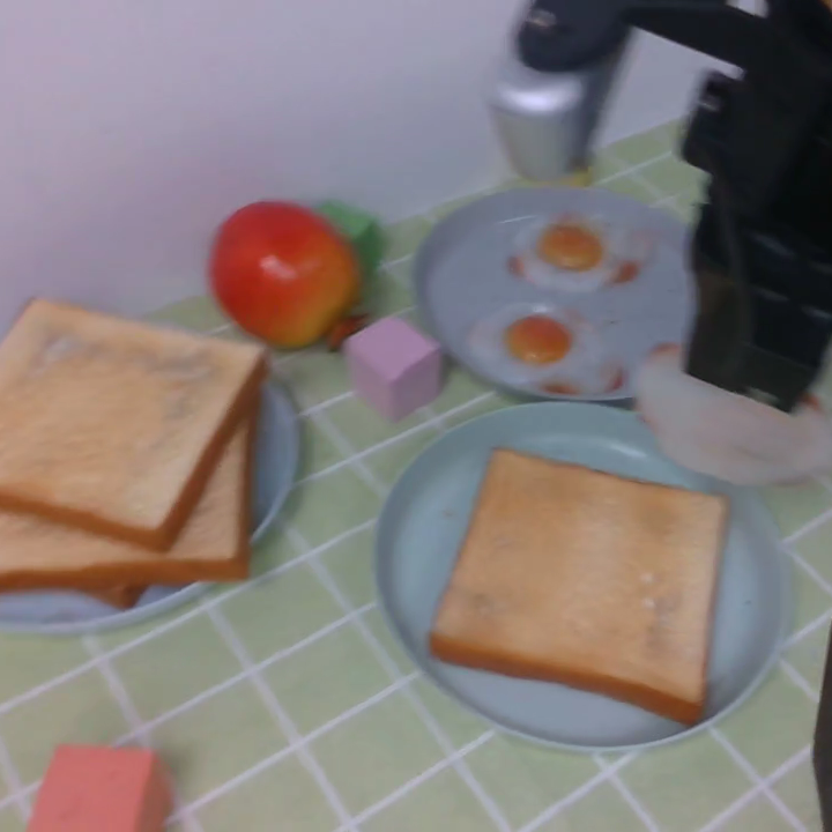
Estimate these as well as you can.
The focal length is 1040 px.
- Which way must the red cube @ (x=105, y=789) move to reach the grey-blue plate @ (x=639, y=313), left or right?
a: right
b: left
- a
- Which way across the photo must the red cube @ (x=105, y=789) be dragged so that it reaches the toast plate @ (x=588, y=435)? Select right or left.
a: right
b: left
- a
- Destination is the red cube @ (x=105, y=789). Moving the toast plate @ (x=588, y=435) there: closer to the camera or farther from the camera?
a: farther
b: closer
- b
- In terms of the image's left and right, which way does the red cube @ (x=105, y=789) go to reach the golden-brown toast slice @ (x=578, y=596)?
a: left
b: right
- b
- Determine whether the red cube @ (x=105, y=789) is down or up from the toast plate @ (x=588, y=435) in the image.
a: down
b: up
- a
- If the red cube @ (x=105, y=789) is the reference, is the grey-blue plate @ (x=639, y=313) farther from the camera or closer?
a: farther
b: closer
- a
